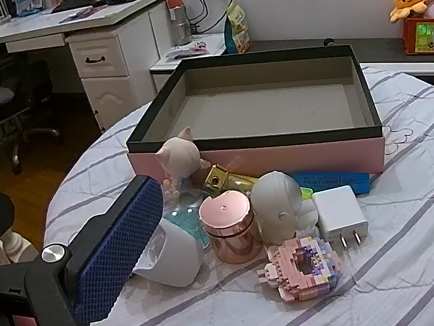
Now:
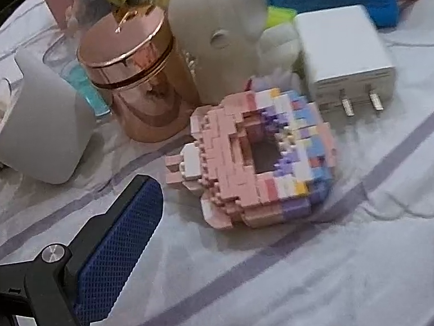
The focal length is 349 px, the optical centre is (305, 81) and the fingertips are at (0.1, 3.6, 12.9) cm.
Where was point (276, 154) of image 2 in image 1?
[312, 266]
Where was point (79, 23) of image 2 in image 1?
[179, 193]
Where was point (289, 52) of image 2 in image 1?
[313, 217]
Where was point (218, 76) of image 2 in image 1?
[278, 231]
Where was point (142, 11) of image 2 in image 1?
[233, 196]
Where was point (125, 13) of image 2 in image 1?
[219, 195]
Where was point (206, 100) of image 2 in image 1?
[268, 241]
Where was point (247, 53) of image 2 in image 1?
[293, 220]
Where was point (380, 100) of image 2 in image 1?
[359, 237]
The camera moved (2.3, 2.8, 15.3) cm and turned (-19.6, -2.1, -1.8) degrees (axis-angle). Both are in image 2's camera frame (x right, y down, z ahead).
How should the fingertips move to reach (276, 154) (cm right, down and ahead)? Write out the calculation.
Same point in image 1: (312, 266)
Lens distortion: too large to triangulate
Estimated depth ≈ 12.6 cm
Right of the camera = (x − centre x) × depth / focal length = (276 − 305) × 12.6 / 349 = -1.0 cm
Down from the camera = (y − centre y) × depth / focal length = (154 − 81) × 12.6 / 349 = 2.6 cm
From the fingertips = (right, down, depth) − fingertips = (-1.0, 2.6, 12.6) − (0.1, 3.6, 12.9) = (-1.1, -1.0, -0.3) cm
Between the fingers? maybe
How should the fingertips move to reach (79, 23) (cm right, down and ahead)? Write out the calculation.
Same point in image 1: (179, 193)
Lens distortion: too large to triangulate
Estimated depth ≈ 17.2 cm
Right of the camera ≈ -13.3 cm
Down from the camera ≈ -3.4 cm
From the fingertips = (right, down, depth) − fingertips = (-13.3, -3.4, 17.2) − (0.1, 3.6, 12.9) = (-13.4, -7.0, 4.3) cm
Between the fingers? no
